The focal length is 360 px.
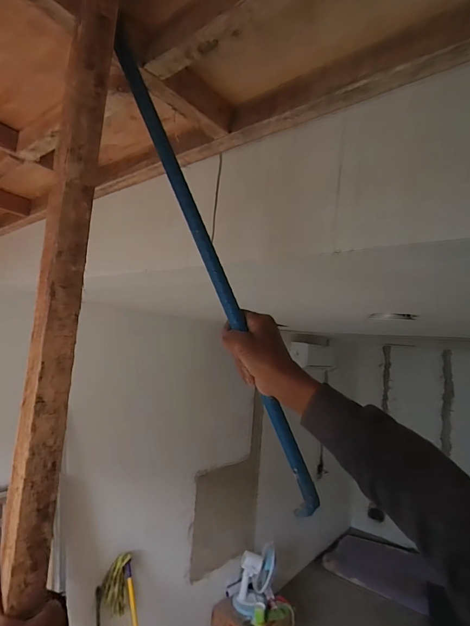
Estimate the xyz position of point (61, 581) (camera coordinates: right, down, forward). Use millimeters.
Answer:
(-734, 1133, 1527)

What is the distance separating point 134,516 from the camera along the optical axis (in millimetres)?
2099

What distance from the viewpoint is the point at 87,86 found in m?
0.41

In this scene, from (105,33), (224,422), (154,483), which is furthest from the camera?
(224,422)

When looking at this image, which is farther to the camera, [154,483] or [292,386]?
[154,483]

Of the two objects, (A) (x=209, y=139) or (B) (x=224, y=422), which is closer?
(A) (x=209, y=139)

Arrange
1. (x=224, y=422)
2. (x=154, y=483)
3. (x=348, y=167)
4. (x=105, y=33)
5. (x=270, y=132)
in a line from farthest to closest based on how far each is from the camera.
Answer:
(x=224, y=422) > (x=154, y=483) > (x=270, y=132) > (x=348, y=167) > (x=105, y=33)

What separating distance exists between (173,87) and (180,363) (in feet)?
6.02

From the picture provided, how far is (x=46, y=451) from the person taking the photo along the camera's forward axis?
0.36 m

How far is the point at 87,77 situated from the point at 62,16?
0.435ft

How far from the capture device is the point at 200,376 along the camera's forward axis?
2.35 meters

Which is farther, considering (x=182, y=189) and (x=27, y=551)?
(x=182, y=189)

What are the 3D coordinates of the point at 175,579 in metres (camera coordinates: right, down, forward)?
(-0.366, 1.626, 2.210)

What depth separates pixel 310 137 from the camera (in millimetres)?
634

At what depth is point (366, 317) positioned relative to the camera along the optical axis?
148.3 centimetres

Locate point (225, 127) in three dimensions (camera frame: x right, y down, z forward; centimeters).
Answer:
(-1.8, -35.9, 69.8)

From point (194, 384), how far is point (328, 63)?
6.606 ft

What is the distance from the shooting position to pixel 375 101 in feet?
1.82

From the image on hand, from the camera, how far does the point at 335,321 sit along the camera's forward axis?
179.8 cm

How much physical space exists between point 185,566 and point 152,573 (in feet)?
0.81

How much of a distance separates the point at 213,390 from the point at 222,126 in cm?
190.3

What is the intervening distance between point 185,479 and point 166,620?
0.73 m

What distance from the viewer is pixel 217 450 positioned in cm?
242.1
